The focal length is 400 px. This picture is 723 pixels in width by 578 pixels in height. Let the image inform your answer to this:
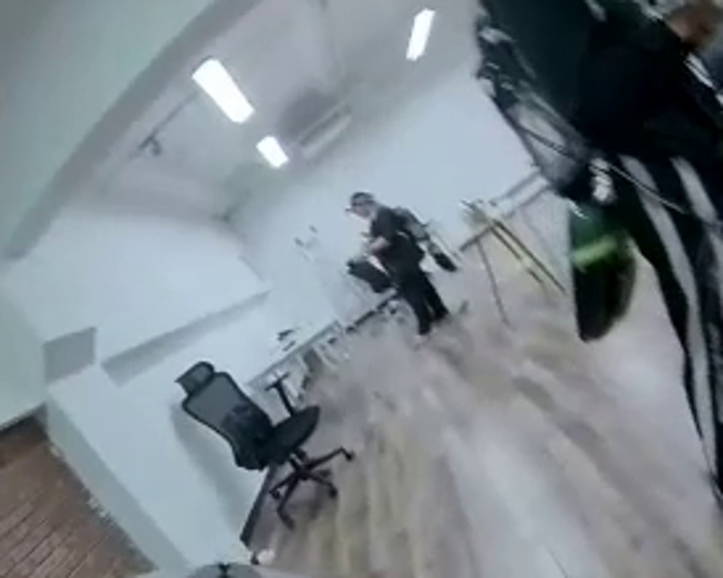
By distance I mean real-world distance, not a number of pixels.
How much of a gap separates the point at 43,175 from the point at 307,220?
187.63 inches

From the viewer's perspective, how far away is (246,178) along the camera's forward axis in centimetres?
595.0

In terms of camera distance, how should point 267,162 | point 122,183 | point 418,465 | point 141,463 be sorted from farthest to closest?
point 267,162 > point 122,183 > point 418,465 > point 141,463

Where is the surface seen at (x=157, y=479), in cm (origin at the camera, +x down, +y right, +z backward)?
(91.5, -95.4, -159.4)

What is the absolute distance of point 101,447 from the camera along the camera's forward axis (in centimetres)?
140.9

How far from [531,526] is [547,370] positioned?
1093 millimetres

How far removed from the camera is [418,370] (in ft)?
11.367

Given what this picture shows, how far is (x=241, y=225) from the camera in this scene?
6029mm

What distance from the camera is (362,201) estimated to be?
4161 mm

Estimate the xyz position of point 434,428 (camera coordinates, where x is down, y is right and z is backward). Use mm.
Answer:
(817, 463, -2376)

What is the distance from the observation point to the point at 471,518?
58.61 inches

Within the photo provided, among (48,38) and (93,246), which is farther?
(93,246)

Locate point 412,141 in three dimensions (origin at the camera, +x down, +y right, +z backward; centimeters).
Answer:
(-212.0, 78.9, -598.8)

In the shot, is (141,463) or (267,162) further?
(267,162)

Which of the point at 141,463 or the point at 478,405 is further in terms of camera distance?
the point at 478,405

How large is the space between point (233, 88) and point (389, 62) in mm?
3283

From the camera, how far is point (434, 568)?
1315mm

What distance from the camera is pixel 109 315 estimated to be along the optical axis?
218.0cm

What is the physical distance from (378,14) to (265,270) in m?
3.864

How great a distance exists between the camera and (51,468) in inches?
49.23

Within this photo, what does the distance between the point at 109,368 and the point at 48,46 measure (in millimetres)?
1786

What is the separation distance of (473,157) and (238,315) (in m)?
4.064

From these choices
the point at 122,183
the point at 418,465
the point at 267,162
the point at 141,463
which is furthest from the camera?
the point at 267,162
